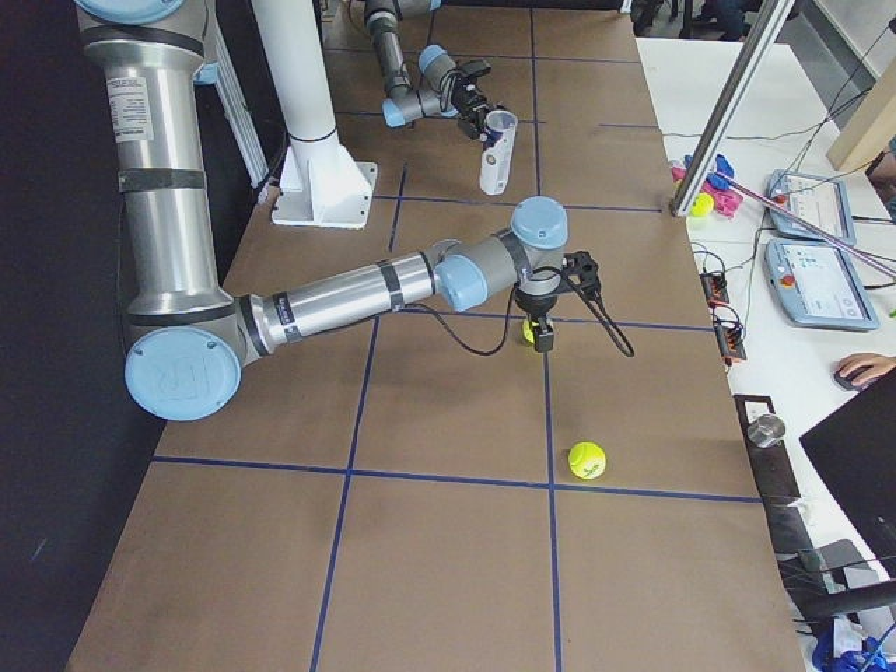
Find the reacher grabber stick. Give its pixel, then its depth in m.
(875, 259), 1.430 m
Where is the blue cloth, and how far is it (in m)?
(724, 168), 1.700 m
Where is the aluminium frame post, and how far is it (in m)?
(704, 157), 1.282 m
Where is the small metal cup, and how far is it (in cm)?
(763, 430), 108.0 cm
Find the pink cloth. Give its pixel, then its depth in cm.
(728, 202), 160.2 cm
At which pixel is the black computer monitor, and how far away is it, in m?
(851, 454), 0.897 m
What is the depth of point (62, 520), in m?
0.936
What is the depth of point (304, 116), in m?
1.222
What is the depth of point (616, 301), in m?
1.277
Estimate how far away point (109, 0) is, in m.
0.492
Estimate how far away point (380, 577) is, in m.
0.915
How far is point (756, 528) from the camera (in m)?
0.958
